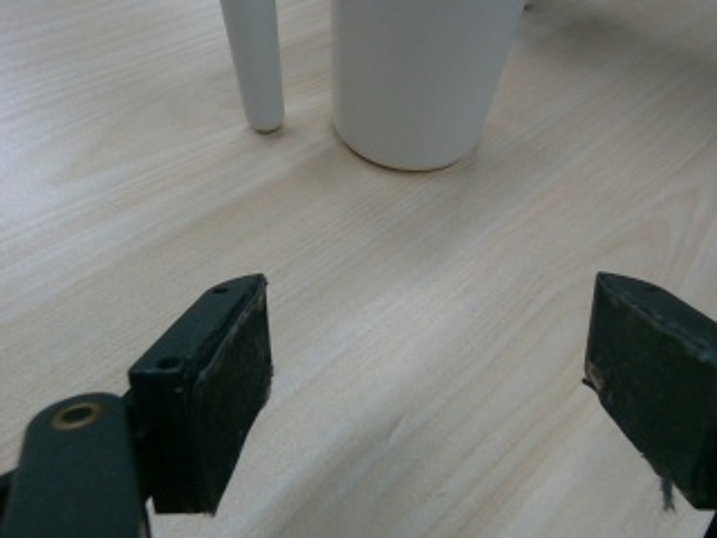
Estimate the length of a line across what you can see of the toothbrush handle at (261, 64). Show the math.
Actual size ≈ 1.7 cm
Opposite edges: (236, 68), (278, 62)
Size in the image = √((278 − 236)² + (68 − 62)²) = 42 px
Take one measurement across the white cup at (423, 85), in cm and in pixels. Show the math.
Actual size ≈ 6.7 cm
Opposite edges: (332, 85), (496, 85)
Size in the image = 496 − 332 = 164 px
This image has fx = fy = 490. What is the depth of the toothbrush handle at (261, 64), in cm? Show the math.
Depth = focal length × actual size / size in the image = 490 × 1.7 / 42 = 19.8 cm
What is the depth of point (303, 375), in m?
0.15
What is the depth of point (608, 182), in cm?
22.5
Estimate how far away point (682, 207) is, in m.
0.22
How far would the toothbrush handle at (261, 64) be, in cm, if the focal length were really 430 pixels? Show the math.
Depth = focal length × actual size / size in the image = 430 × 1.7 / 42 = 17.4 cm
